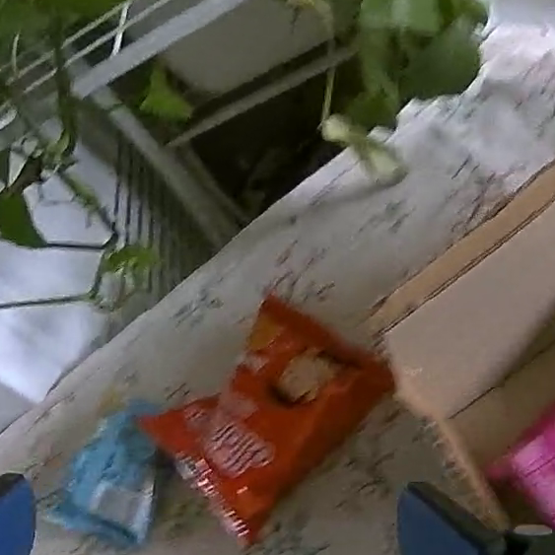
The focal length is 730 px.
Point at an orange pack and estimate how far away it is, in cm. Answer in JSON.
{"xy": [299, 391], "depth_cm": 31.5}
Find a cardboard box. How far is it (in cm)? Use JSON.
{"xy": [491, 333], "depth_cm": 25.0}
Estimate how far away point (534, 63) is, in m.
0.38
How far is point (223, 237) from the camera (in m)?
0.69
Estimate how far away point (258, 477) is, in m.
0.30
